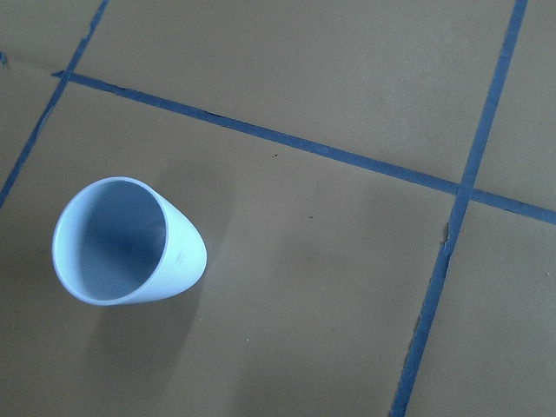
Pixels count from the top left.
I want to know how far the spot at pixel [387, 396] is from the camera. roughly 29.3 centimetres
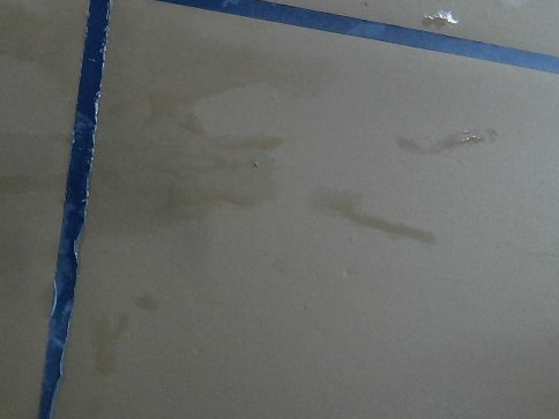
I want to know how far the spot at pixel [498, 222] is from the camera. roughly 29.8 centimetres
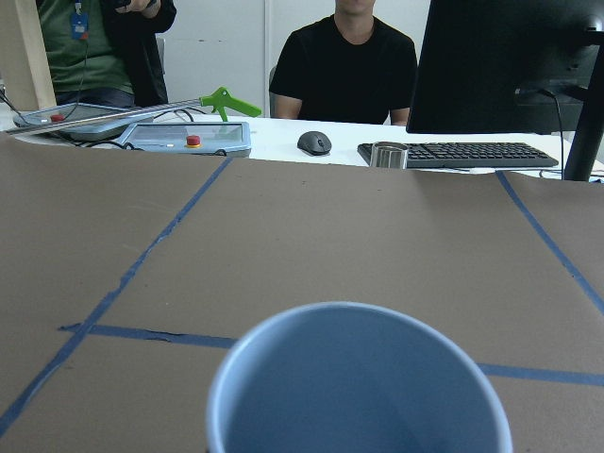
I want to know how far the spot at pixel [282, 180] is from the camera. roughly 59.0 centimetres
